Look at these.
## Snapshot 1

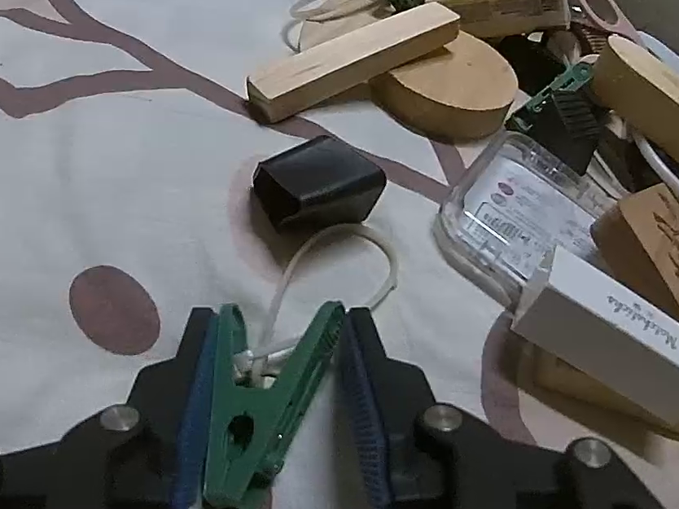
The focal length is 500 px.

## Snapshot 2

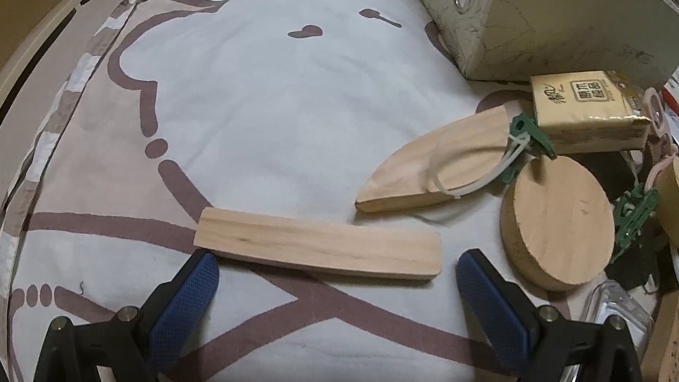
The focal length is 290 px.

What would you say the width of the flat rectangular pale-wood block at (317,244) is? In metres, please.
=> 0.019 metres
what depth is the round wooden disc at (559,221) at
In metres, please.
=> 0.098 metres
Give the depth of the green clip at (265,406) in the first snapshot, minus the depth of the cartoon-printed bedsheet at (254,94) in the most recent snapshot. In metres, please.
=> -0.059 metres
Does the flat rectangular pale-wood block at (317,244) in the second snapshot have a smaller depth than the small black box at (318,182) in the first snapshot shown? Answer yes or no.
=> Yes
